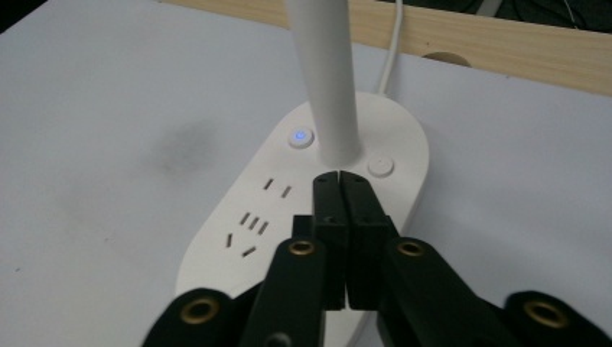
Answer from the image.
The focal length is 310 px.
From where the camera stands, is the spot at pixel [215, 308] or the spot at pixel [67, 174] closer? -> the spot at pixel [215, 308]
Give the pixel coordinates of the plain white button. -> [380, 166]
From this vantage point, how far off is the spot at pixel [445, 275]? -> roughly 63 millimeters
Find the glowing blue button and give the pixel. -> [300, 136]
What is the distance between the camera and the lamp stem? -> roughly 124 millimeters
